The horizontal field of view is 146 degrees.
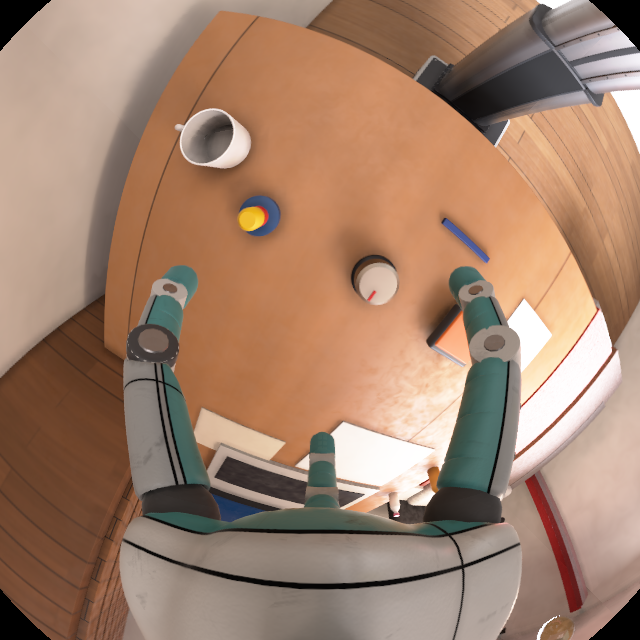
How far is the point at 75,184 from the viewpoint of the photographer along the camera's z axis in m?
0.35

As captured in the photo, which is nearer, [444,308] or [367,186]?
[367,186]

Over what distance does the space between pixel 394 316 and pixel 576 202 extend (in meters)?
1.98

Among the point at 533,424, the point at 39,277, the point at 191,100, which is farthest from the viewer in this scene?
the point at 533,424

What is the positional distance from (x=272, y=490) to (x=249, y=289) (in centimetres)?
86.6

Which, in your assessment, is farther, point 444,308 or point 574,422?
point 574,422

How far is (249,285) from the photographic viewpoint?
48.4cm

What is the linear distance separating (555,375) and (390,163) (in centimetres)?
154.4

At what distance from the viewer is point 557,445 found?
4.782ft

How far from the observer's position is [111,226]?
58.9 centimetres

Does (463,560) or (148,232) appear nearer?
(463,560)

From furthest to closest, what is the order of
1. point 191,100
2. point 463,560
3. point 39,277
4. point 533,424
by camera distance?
1. point 533,424
2. point 39,277
3. point 191,100
4. point 463,560

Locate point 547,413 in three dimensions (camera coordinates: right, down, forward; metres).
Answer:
(1.610, 0.662, 1.177)

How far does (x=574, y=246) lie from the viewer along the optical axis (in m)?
1.15

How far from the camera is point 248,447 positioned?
74.1 cm

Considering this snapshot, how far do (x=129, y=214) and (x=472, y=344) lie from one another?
0.62 metres

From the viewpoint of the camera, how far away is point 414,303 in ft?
1.63

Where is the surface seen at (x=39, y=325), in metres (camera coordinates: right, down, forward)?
(-0.804, 0.016, 0.395)

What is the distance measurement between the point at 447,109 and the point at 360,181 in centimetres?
23.6

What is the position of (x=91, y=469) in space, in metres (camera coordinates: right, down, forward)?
(-0.502, 0.328, 0.317)

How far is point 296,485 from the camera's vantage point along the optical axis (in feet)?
2.75

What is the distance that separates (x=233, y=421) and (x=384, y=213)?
67.4 cm

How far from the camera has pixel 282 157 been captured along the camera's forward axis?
36.9 centimetres
